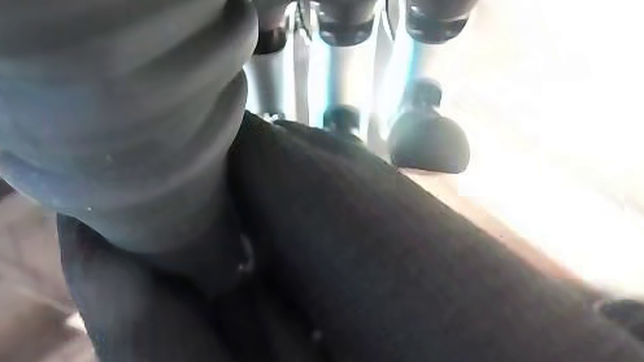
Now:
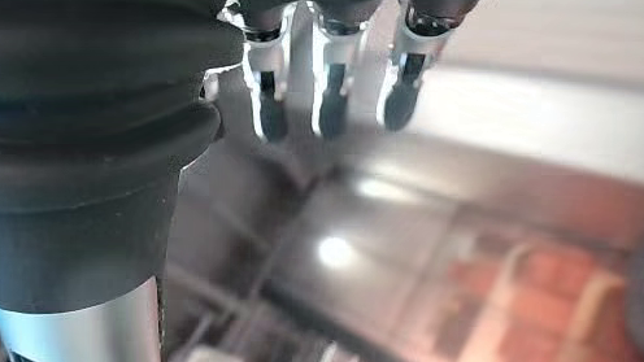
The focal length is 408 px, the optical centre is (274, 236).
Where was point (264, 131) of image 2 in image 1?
moved
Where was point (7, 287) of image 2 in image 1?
on the gripper
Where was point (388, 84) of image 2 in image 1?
moved
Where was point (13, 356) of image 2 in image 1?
on the gripper
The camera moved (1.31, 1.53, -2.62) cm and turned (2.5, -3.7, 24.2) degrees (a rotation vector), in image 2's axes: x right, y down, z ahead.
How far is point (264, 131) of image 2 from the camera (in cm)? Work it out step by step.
In image 1: it moved, so can't triangulate
Depth by eye ≈ 19.3 cm
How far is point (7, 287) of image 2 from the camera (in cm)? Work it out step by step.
In image 1: it moves with the camera, so can't triangulate
Depth by eye ≈ 5.9 cm
